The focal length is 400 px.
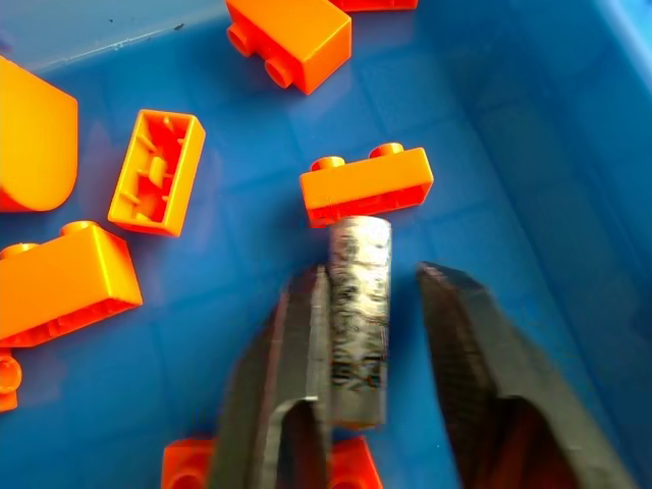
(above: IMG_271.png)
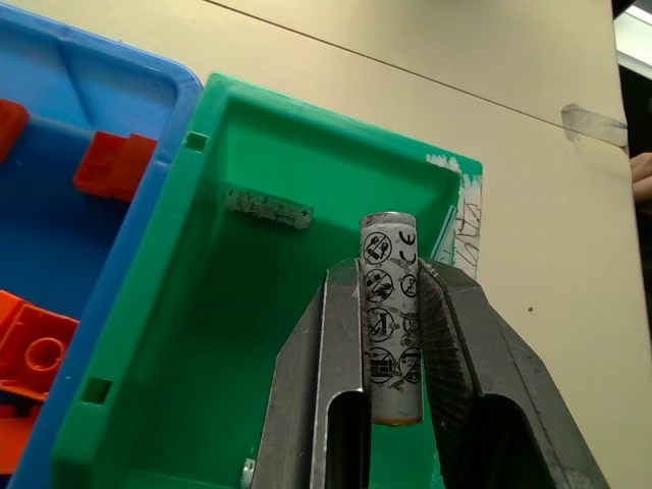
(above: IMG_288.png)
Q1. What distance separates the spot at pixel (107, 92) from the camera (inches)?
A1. 6.9 in.

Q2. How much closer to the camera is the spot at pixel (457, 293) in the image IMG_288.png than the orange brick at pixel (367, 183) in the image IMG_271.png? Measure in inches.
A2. 0.8 in.

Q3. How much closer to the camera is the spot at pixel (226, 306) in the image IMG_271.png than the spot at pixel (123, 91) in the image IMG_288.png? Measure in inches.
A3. 2.8 in.

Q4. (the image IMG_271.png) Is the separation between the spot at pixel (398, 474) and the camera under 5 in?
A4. Yes.

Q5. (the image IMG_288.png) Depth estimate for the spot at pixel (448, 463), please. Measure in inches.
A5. 2.6 in.

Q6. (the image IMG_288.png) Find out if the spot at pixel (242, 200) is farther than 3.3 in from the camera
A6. Yes.

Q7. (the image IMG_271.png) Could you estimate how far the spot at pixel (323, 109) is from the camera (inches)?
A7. 4.5 in.

